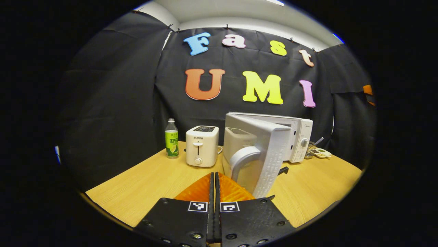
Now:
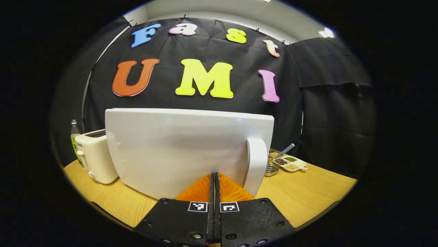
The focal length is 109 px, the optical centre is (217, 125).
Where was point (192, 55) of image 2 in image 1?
[249, 68]
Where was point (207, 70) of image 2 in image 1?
[263, 82]
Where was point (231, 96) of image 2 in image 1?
[282, 102]
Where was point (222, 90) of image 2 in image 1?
[275, 97]
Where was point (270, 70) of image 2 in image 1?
[308, 80]
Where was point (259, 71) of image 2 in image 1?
[300, 81]
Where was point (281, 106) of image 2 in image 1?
[316, 110]
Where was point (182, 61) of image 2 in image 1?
[243, 73]
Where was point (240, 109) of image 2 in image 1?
[288, 113]
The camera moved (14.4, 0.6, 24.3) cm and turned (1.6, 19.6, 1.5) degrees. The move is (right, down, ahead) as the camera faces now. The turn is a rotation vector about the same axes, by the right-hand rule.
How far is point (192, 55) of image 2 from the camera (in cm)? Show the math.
In image 1: (249, 68)
Lens distortion: too large to triangulate
Depth ≈ 55.2 cm
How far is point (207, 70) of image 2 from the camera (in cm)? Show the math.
In image 1: (263, 82)
Lens distortion: too large to triangulate
Depth ≈ 58.9 cm
